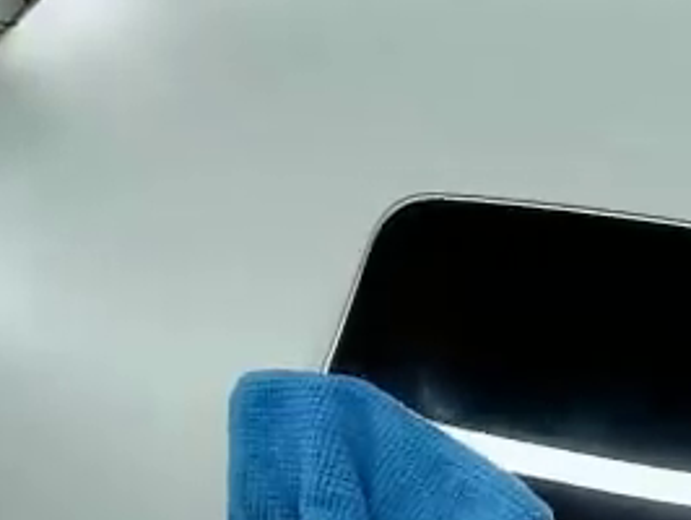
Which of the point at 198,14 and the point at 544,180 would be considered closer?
the point at 544,180

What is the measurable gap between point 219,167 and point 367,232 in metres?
0.08

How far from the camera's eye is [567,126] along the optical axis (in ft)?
0.60

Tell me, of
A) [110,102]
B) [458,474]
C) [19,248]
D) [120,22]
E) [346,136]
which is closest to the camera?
[458,474]

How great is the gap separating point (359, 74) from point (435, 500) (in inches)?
7.34

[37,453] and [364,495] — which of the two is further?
[37,453]

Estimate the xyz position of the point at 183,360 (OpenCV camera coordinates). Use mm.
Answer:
(-57, 35, 185)

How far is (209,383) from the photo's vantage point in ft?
0.58

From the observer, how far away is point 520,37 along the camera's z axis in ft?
0.71

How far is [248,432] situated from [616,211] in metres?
0.13

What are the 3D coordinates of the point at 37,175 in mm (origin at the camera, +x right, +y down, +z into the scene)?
(-191, -57, 302)

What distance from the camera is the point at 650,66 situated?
0.19m

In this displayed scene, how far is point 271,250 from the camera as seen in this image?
0.20 meters

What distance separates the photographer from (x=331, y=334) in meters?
0.17

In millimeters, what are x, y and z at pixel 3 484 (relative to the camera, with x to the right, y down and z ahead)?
(-144, 93, 184)

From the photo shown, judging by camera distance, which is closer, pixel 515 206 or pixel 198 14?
pixel 515 206

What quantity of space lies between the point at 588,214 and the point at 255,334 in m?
0.12

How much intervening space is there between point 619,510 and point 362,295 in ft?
0.33

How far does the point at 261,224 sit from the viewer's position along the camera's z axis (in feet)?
0.68

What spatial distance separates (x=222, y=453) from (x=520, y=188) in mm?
129

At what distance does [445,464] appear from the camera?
0.11 m

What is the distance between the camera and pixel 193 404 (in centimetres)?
17.4

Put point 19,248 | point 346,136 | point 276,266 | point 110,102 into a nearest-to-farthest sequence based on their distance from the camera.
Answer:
point 276,266
point 346,136
point 19,248
point 110,102
